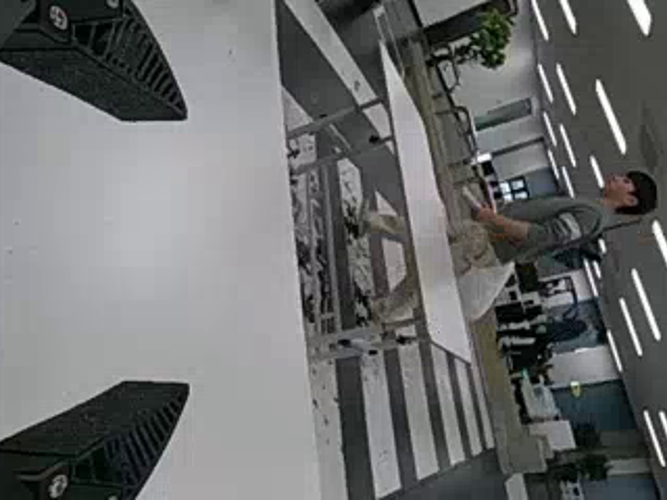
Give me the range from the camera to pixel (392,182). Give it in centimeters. ~439 cm
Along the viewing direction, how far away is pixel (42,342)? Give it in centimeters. ~32 cm
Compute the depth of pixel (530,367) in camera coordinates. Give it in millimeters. ~8932 mm
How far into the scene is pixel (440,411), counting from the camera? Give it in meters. ~3.89 m
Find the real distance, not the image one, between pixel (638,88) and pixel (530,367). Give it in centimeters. ~577 cm
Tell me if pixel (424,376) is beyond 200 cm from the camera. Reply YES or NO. YES
